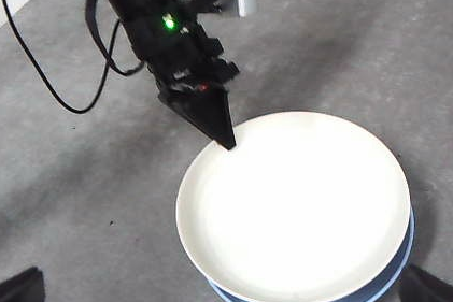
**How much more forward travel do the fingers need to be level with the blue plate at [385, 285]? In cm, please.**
22.4 cm

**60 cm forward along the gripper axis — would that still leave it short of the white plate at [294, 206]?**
no

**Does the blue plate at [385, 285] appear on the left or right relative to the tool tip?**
right

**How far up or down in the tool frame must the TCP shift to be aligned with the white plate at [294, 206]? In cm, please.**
13.0 cm down

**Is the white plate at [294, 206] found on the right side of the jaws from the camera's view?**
yes

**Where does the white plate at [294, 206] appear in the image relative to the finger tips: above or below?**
above

